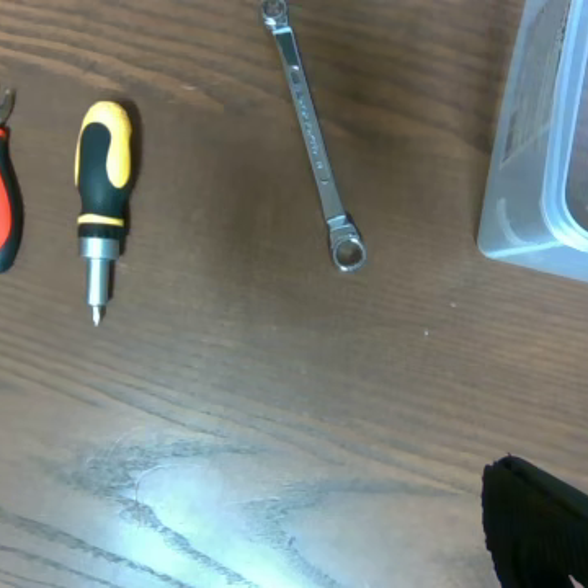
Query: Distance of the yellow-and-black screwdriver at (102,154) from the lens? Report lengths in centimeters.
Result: The yellow-and-black screwdriver at (102,154) sits about 27.9 cm away.
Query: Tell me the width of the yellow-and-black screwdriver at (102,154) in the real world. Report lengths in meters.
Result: Roughly 0.023 m.
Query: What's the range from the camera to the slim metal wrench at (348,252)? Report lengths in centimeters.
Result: Depth: 29.4 cm.
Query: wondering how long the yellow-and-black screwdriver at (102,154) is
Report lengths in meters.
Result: I'd say 0.115 m.
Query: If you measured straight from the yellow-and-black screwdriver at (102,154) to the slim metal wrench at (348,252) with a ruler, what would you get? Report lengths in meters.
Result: I get 0.143 m.
